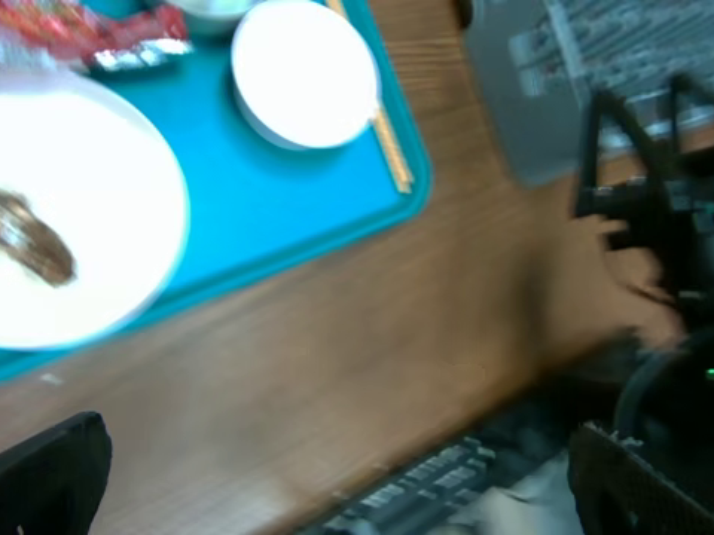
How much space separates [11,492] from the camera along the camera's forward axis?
0.216 ft

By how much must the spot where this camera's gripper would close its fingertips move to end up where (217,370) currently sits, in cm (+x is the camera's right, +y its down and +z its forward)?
(-10.1, 4.4, 26.4)

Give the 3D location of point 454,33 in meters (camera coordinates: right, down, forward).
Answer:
(0.102, -0.246, 0.508)

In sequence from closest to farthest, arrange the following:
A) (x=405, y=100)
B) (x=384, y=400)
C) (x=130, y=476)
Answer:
(x=130, y=476) → (x=384, y=400) → (x=405, y=100)

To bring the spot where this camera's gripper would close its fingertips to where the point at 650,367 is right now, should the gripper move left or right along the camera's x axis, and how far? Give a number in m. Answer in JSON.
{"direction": "right", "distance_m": 0.213}

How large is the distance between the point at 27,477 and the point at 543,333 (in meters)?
0.50

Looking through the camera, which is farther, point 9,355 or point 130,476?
point 130,476

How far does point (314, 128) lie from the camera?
37.0 cm

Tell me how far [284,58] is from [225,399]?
0.26 metres

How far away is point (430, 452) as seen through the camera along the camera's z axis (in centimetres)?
42.4

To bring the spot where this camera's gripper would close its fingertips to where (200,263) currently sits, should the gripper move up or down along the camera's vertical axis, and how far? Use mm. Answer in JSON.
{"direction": "up", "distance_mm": 37}

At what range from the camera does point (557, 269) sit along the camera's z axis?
52.7 centimetres

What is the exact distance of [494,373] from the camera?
47.2cm

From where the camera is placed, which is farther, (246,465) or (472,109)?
(472,109)

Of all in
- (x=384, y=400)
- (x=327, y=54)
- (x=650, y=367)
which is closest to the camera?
(x=650, y=367)

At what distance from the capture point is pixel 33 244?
0.959 feet

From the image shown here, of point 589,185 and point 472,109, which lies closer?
point 589,185

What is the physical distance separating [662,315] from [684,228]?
36.0 cm

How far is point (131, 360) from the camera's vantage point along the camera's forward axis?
335 mm

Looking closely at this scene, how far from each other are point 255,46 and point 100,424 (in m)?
0.33

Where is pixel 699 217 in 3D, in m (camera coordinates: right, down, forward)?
(0.200, -0.029, 0.286)

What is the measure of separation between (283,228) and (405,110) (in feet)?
0.54

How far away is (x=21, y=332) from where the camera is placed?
0.30 metres

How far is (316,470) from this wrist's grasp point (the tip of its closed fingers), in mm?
316

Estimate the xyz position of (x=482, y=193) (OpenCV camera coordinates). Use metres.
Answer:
(0.128, -0.075, 0.496)

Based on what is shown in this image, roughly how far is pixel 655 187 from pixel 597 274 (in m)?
0.30

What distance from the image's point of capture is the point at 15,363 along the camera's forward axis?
11.73 inches
